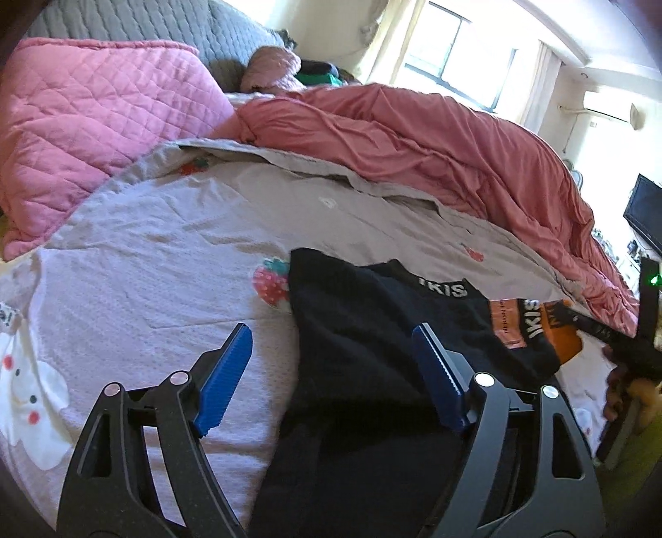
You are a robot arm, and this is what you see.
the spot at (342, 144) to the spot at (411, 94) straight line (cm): 27.1
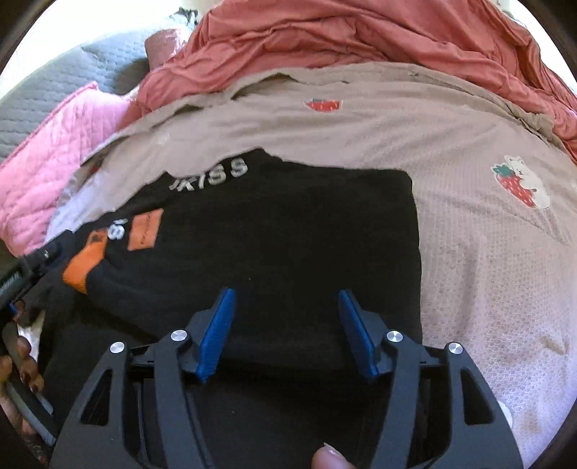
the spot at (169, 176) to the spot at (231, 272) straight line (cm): 17.9
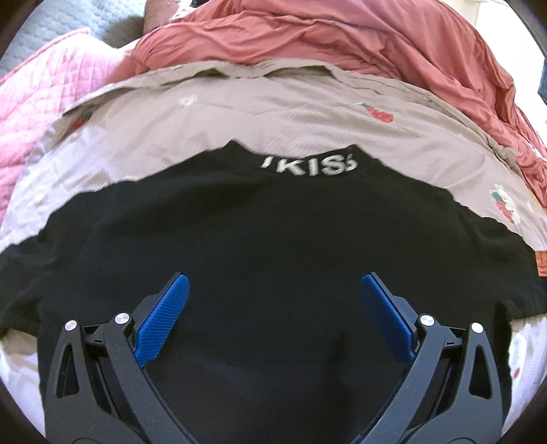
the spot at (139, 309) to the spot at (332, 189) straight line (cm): 16.1
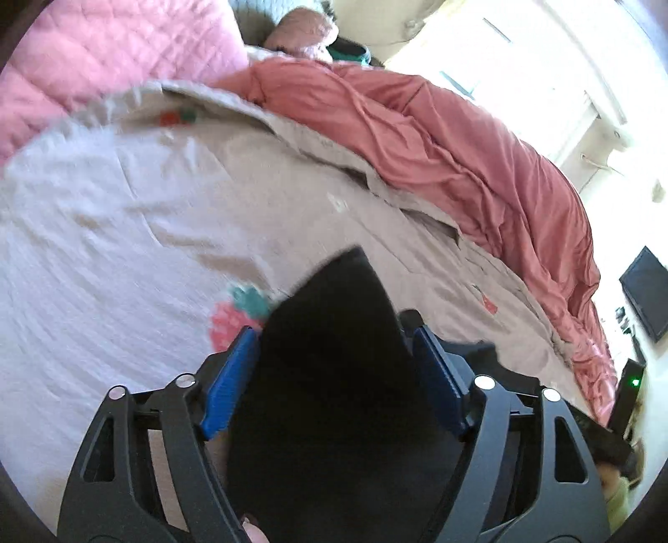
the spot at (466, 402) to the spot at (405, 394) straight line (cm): 8.5
